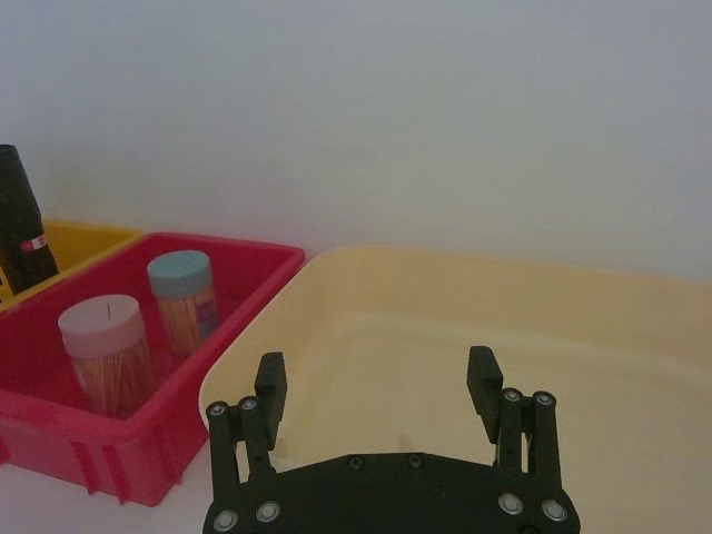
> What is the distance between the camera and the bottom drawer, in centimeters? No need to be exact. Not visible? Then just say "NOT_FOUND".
NOT_FOUND
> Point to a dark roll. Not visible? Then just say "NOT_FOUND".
[20, 218]
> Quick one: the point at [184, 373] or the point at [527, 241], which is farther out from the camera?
The point at [527, 241], by depth.
